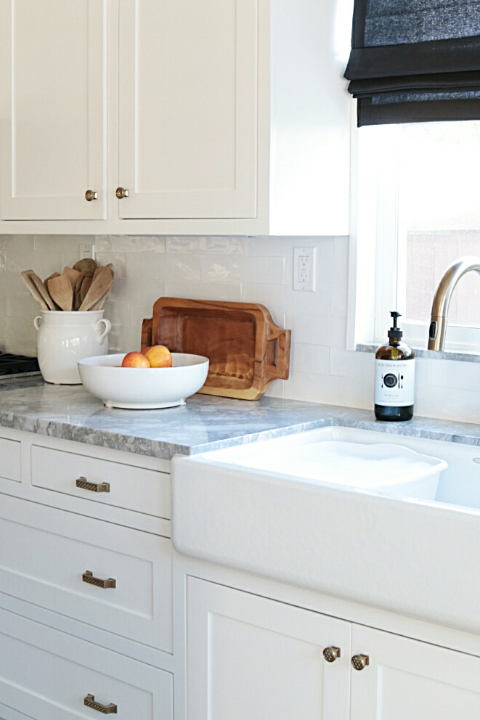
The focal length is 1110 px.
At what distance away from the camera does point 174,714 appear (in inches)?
97.7

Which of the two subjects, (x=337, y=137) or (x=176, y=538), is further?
(x=337, y=137)

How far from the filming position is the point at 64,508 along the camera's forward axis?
8.87ft

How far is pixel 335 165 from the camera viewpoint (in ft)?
9.42

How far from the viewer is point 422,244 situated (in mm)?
2894

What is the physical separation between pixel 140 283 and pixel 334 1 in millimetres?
1094

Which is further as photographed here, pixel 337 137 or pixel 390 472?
pixel 337 137

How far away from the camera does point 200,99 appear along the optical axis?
109 inches

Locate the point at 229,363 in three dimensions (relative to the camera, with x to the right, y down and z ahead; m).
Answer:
(-0.03, 0.01, 3.10)

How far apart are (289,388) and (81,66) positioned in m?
1.07

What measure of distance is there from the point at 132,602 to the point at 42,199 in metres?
1.28

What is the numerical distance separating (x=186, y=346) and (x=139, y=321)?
0.30 metres

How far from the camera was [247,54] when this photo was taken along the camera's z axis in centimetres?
265

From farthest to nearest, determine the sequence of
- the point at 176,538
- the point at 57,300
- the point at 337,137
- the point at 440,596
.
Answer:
the point at 57,300 > the point at 337,137 > the point at 176,538 > the point at 440,596

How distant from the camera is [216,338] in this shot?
3.14 metres

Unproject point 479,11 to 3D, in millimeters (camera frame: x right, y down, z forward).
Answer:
(567, -826, 2616)

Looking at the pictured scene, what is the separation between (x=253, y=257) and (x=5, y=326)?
1.22m

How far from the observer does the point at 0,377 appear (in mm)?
3395

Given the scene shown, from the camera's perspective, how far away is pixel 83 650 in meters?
2.69

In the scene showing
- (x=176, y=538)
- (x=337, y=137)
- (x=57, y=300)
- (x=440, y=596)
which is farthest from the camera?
(x=57, y=300)

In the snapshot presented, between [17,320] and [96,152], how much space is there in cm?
105

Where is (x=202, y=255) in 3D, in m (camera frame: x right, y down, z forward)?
(-0.11, -0.31, 3.27)
